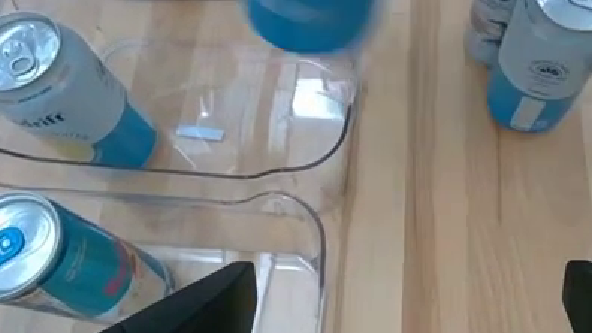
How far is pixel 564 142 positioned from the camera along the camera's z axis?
35.7 cm

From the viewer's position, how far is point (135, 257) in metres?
0.308

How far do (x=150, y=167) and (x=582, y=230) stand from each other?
0.337m

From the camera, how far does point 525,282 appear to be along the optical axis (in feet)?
1.049

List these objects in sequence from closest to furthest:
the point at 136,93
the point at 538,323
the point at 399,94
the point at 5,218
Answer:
the point at 5,218 < the point at 538,323 < the point at 399,94 < the point at 136,93

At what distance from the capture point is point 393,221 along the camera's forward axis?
0.356 metres

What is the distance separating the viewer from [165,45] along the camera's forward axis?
1.502ft

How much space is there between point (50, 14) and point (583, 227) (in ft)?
1.639

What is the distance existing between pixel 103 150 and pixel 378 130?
202 mm

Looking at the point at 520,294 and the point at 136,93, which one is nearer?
the point at 520,294

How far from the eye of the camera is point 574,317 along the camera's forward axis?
0.094 m

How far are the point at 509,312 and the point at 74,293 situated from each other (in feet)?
0.876

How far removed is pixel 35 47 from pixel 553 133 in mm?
360

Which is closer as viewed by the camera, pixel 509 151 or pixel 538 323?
pixel 538 323

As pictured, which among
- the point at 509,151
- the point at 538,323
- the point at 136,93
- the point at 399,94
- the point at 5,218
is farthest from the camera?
the point at 136,93

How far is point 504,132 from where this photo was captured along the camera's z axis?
36.9cm

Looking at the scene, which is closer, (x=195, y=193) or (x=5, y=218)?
(x=5, y=218)

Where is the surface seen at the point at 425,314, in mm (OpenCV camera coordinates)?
(90, 104, 324)

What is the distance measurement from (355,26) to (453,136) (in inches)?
7.40

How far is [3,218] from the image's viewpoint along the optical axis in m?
0.252

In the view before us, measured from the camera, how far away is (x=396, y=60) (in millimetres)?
413

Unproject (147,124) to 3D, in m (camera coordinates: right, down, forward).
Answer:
(-0.111, -0.031, 0.395)

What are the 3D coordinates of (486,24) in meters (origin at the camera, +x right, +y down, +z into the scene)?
(0.144, -0.108, 0.357)
